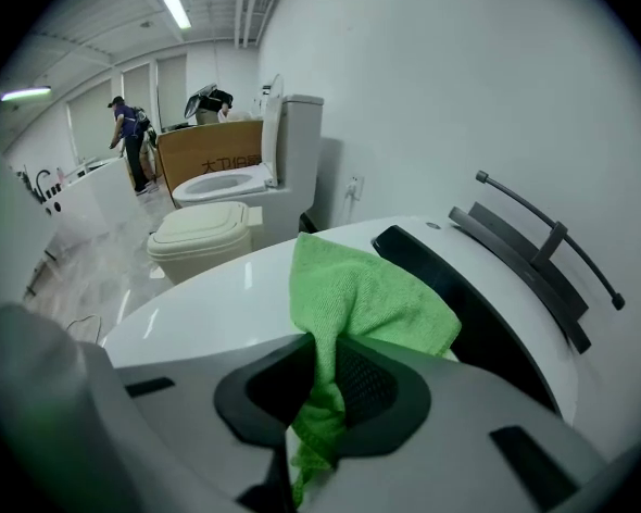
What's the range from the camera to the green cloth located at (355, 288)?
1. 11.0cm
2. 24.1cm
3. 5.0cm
1

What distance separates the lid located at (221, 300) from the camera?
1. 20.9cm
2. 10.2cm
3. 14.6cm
3

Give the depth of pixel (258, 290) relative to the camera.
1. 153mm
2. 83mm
1

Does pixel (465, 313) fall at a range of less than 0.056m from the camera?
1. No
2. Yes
1

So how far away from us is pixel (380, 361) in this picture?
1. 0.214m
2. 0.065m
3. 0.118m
2

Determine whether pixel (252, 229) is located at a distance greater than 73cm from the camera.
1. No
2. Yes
1

